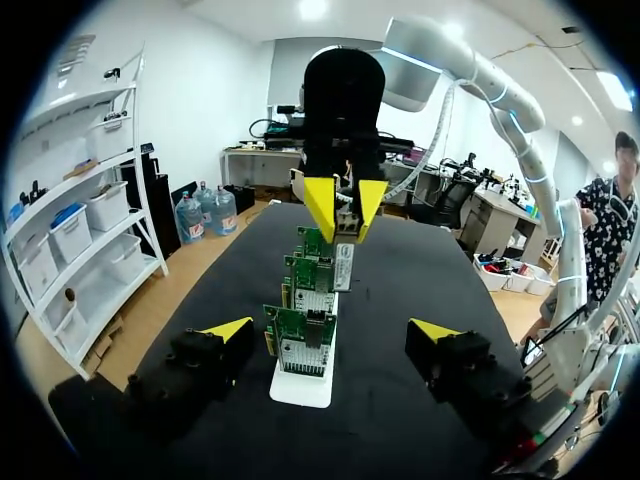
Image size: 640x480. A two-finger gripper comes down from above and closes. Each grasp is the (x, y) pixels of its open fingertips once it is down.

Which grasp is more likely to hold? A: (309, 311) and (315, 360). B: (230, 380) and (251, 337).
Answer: A

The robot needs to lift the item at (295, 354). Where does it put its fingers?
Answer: [[254, 320], [345, 339]]

